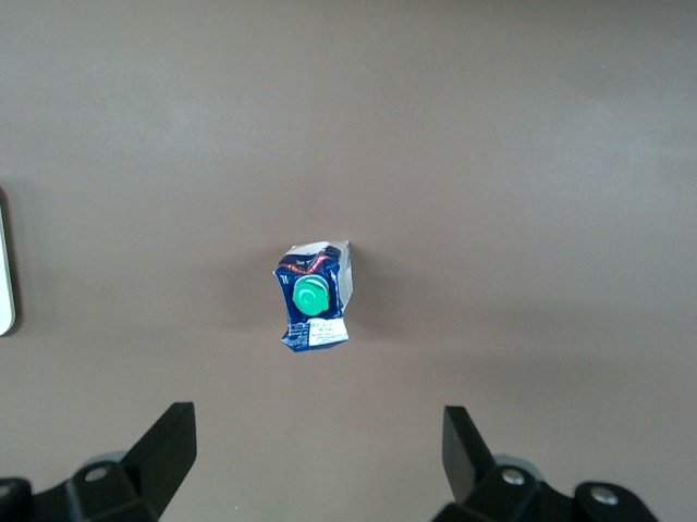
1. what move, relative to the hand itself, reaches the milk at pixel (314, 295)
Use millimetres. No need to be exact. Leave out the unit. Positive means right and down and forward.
-18, -11, +190
